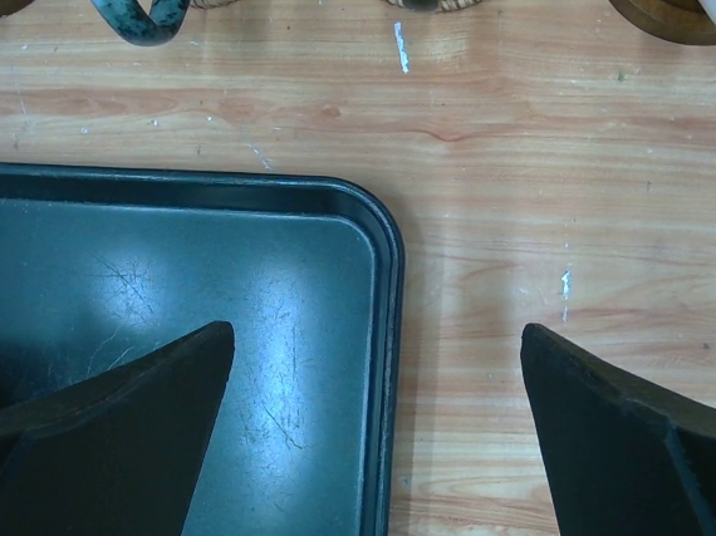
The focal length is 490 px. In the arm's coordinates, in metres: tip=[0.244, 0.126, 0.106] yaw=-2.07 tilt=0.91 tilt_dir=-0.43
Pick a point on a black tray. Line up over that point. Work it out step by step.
Black tray: at (121, 260)
Where the gripper would land: (394, 322)
Offset right in the picture ≈ -0.144 m
Offset up in the picture ≈ 0.028 m
Picture right, in the arm's axes = (cos(yaw), sin(yaw)) = (cos(-2.07), sin(-2.07)) = (-0.479, -0.878)
Picture up, in the arm's axes = (-sin(yaw), cos(yaw)) = (0.878, -0.479)
Move = offset right × picture right + offset up × picture up = -0.144 × (-0.479, -0.878) + 0.028 × (0.878, -0.479) = (0.094, 0.113) m
New position = tip + move = (0.244, 0.126) + (0.094, 0.113) = (0.338, 0.239) m
Distance to move = √(0.094² + 0.113²) = 0.147 m
Lined up before the move (within 0.02 m)? 0.147 ≥ 0.02, so no
